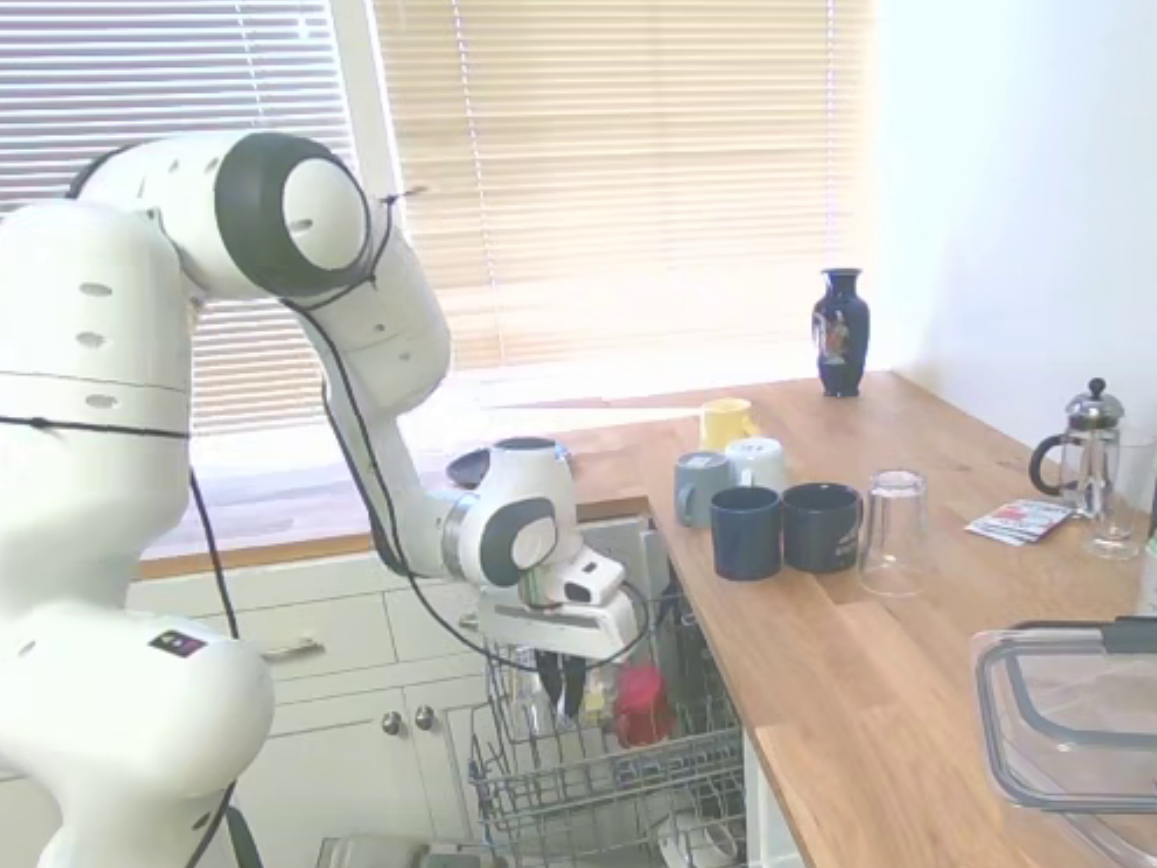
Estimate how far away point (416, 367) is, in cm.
75.0
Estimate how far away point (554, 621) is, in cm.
104.5
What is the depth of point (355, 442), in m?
0.85
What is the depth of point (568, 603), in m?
1.01
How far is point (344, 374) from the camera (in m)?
0.76
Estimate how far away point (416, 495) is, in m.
0.93
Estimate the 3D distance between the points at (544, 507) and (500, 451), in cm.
8.0
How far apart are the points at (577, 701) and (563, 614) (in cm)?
13.2
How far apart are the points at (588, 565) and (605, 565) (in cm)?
1.9
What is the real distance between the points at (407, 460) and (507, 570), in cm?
15.2
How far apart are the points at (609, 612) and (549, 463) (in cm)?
17.6
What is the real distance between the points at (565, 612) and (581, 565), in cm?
6.0
